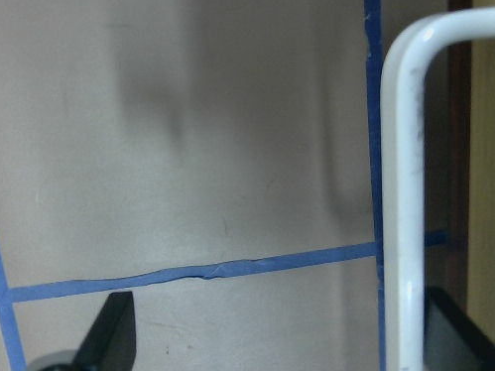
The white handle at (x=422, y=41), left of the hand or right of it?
right
